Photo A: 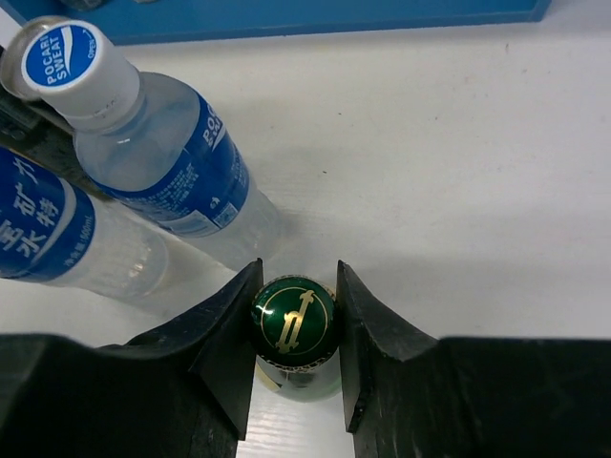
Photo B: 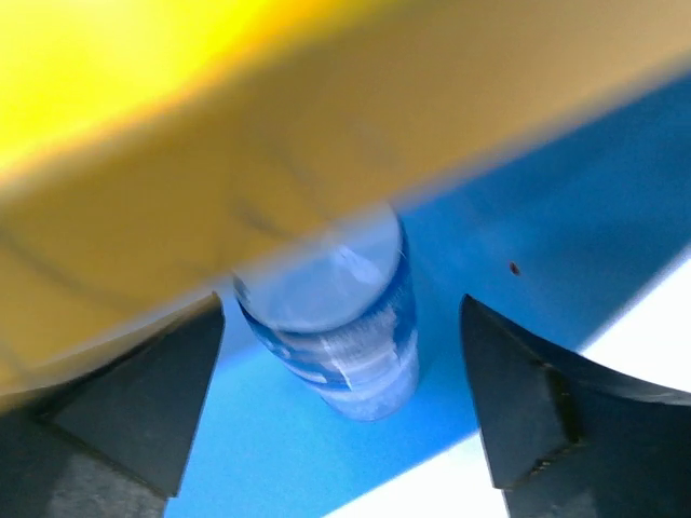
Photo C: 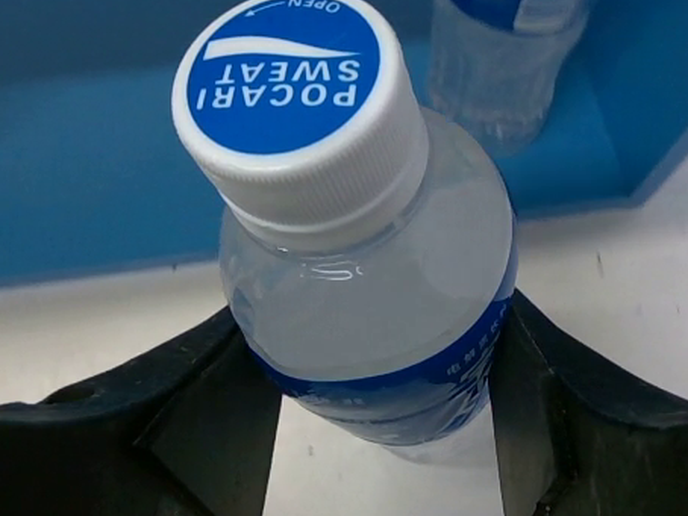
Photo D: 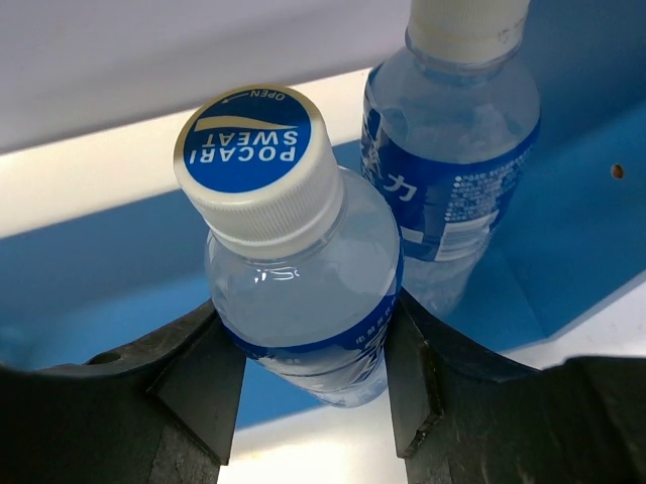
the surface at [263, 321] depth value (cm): 9
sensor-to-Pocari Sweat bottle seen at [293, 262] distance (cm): 9
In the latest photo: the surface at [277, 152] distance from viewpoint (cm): 7
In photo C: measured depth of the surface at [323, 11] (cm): 7
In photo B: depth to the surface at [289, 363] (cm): 14
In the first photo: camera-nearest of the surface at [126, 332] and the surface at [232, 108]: surface at [126, 332]
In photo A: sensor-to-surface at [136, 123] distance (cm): 14
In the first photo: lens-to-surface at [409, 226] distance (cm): 30
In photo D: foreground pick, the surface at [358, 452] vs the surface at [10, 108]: surface at [358, 452]
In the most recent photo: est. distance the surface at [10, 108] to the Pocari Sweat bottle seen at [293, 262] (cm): 42
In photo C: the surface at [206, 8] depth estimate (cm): 34
